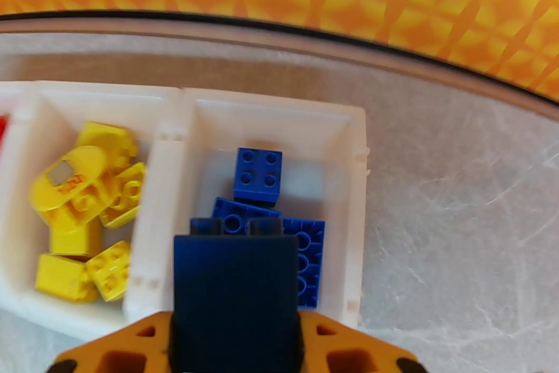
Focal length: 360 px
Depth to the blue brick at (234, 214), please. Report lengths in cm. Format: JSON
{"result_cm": 24.6}
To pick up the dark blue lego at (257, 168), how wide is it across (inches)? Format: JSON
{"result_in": 1.2}
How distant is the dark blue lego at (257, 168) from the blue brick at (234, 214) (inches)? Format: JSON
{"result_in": 1.5}
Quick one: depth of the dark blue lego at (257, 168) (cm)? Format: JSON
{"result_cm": 24.2}
